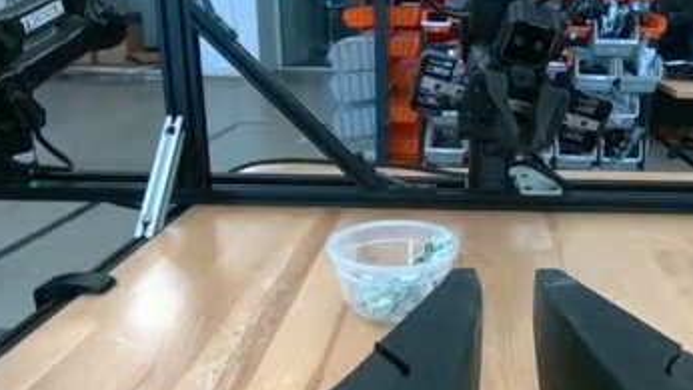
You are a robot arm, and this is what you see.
How much distance lies between the point at <669, 315> and the point at <159, 203>, point to point? Use centimeters. Tell me briefly.
I'd say 52.5 centimetres.

How much distance lies between the point at <235, 9> and the point at <169, 205>, point to point? Use centimeters. Tell me briefly.
I'd say 463.8 centimetres.

How much distance lies between the point at <635, 323> and the point at <619, 15>, point to point? Use centimeters. Tell me briefly.
I'd say 222.2 centimetres.

Estimate the distance from the camera to the point at <159, 203>. Use centimeters. Tell me briefly.
Maybe 73.2 centimetres.

Find the distance between the point at <669, 315> and the camera. Use centimeters. Tell me briefly.
49.2 centimetres or so.

